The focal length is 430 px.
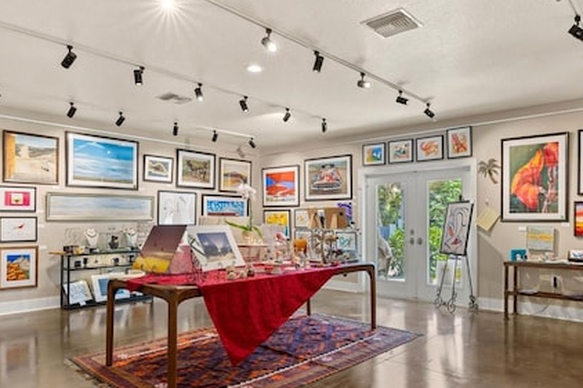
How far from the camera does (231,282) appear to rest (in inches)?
135

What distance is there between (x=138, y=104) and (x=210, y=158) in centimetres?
266

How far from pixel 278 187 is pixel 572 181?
5420mm

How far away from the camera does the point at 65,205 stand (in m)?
6.84

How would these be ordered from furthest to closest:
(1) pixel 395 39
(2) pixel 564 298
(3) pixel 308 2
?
(2) pixel 564 298 > (1) pixel 395 39 > (3) pixel 308 2

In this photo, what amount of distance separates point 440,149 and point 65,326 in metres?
5.95

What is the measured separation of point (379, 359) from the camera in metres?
3.93

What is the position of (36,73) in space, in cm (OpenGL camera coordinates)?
(-282, 131, -500)

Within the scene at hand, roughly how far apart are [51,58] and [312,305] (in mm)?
4633

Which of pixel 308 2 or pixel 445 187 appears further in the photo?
pixel 445 187

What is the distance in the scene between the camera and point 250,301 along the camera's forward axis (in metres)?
3.55

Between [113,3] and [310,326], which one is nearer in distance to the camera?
[113,3]

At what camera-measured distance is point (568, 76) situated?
16.0 feet

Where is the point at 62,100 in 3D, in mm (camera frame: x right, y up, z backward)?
(-3066, 1242, -6033)

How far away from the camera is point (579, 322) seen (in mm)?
5392

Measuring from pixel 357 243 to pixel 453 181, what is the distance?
2.14m

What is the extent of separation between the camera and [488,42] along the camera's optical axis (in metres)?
3.99

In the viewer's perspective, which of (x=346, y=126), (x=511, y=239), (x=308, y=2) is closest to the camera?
(x=308, y=2)

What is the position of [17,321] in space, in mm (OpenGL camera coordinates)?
(-3566, -1670, -5669)

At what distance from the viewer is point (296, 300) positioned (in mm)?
3954

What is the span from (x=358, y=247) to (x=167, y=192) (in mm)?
3689

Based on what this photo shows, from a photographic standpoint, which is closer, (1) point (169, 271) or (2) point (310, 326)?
(1) point (169, 271)

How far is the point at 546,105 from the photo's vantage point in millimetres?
5972
